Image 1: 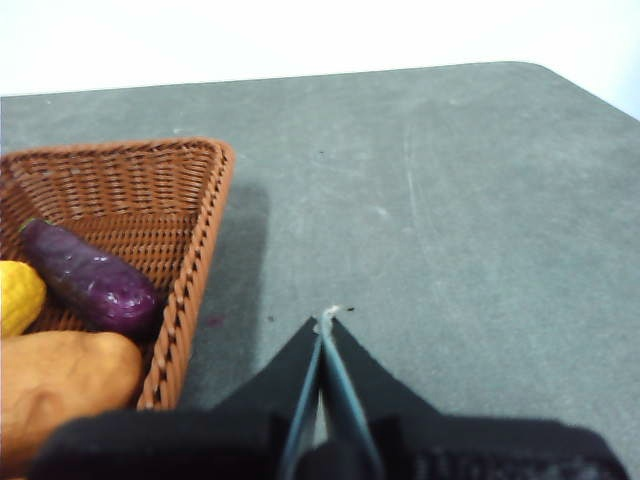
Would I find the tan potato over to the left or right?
Left
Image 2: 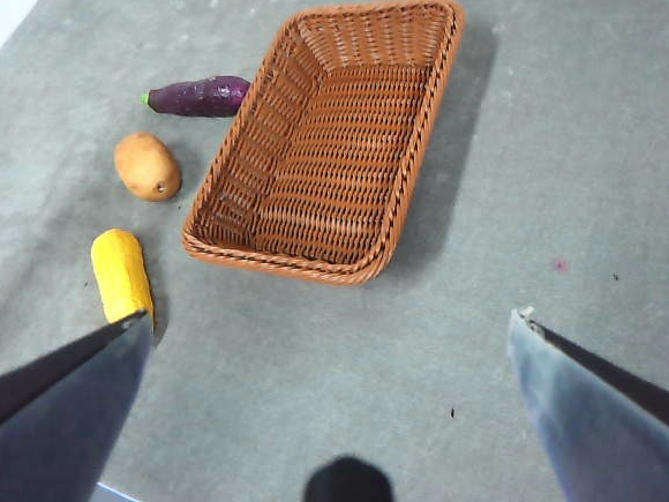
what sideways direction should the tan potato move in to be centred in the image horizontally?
Right
